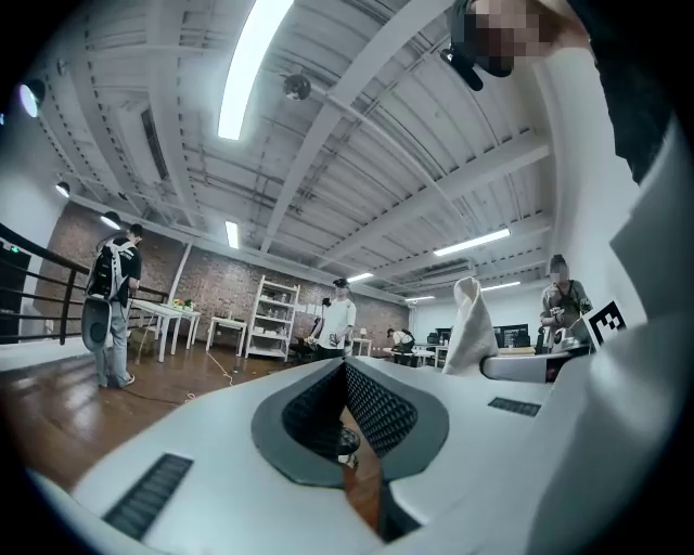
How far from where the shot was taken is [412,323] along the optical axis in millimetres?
6628

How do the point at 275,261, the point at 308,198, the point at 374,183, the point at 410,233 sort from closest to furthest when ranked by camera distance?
the point at 374,183
the point at 308,198
the point at 410,233
the point at 275,261

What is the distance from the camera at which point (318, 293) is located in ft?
17.50

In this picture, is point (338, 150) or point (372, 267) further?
point (372, 267)

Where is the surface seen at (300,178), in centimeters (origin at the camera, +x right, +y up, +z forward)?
(-54.5, 118.5, 178.6)

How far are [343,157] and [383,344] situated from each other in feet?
21.11

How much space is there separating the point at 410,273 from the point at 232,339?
554.2 cm

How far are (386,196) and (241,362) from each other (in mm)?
4160

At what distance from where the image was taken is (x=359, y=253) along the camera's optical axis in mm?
4367

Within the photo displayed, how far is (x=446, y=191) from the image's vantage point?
1.74 m

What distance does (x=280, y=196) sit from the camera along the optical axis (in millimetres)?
2093

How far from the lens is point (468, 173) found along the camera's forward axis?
4.853 ft

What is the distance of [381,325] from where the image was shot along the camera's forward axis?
6.41m

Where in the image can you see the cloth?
(472, 326)

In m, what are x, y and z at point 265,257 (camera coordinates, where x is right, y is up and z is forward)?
(-2.262, 0.501, 4.307)

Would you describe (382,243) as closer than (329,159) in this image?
No

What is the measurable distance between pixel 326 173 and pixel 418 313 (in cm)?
630.9

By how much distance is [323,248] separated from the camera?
4.38 m
